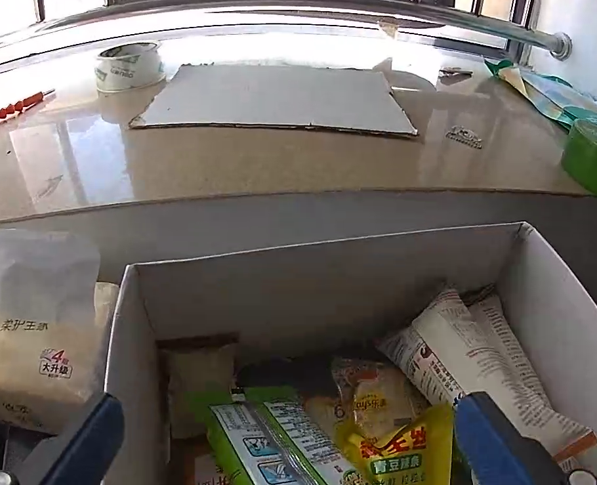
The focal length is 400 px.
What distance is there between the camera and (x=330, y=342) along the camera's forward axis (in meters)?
0.303

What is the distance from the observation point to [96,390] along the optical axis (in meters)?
0.209

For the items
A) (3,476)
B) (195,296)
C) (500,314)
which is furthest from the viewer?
(500,314)

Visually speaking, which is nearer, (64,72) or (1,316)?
(1,316)

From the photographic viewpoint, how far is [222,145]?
0.335 metres

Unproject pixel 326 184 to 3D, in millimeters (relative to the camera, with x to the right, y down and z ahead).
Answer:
(20, -43, 295)

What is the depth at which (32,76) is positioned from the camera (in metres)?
0.537

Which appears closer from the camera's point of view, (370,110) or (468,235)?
(468,235)

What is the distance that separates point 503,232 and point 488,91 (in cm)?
37.5

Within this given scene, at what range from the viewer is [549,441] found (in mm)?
180

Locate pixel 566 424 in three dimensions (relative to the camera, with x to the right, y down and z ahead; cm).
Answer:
(16.0, 10.3, 18.2)

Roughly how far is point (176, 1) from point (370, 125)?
0.406 metres

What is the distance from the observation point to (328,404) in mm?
266

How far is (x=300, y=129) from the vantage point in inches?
14.33

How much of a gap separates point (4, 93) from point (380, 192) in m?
0.587

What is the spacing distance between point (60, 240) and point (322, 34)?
0.624 m

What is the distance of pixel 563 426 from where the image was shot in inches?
7.17

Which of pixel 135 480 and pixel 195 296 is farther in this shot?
pixel 195 296

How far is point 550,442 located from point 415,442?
8.4 centimetres

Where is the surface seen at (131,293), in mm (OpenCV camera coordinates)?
(-92, 27, 209)

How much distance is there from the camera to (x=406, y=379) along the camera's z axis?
270 mm

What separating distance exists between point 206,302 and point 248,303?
27 mm

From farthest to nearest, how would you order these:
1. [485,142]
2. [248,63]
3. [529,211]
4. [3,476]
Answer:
[248,63] → [485,142] → [529,211] → [3,476]
